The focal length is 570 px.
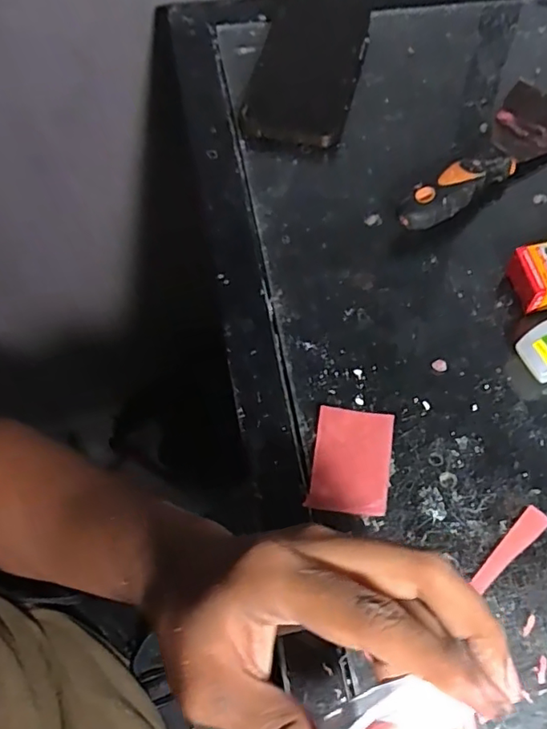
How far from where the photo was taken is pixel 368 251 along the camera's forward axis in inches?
16.74

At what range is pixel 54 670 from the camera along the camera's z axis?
0.299 meters

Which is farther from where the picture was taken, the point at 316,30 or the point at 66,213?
the point at 66,213

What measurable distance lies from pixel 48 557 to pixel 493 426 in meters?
0.284

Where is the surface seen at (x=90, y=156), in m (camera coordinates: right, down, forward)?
(-0.199, -0.225, 0.734)

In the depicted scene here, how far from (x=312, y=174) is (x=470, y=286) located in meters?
0.151

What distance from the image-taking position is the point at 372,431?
0.350m

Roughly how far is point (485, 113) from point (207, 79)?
227 millimetres

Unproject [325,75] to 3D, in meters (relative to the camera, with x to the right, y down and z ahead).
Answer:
(0.047, -0.227, 0.510)

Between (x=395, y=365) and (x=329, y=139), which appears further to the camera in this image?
(x=329, y=139)

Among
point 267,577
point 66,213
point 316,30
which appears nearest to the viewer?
point 267,577

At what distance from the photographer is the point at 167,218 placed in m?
0.805

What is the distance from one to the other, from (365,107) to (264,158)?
0.098m

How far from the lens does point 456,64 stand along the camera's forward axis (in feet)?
1.711

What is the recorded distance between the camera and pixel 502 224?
433 mm

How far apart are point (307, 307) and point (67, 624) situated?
0.248 metres

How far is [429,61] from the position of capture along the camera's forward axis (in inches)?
20.68

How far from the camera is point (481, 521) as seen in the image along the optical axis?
1.034 feet

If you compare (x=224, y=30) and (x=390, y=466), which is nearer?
(x=390, y=466)

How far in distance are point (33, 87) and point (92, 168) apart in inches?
3.99

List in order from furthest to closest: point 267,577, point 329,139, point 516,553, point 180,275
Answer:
point 180,275
point 329,139
point 516,553
point 267,577

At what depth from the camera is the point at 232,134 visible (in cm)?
49.3

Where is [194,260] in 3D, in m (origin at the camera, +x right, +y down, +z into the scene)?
(-0.104, -0.136, 0.869)
